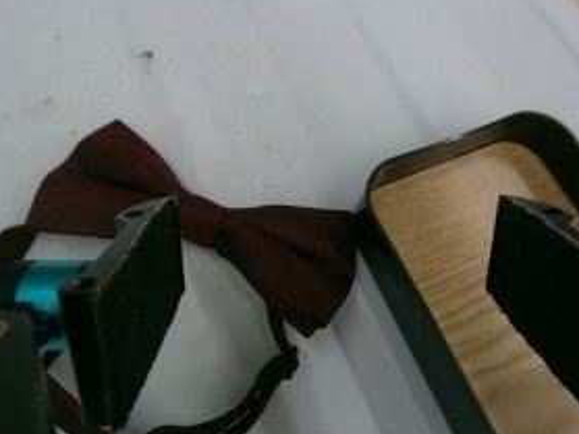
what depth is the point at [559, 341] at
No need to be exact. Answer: 0.08 m
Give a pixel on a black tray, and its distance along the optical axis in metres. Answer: [399, 171], 0.18 m
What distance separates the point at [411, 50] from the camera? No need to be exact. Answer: 0.23 m
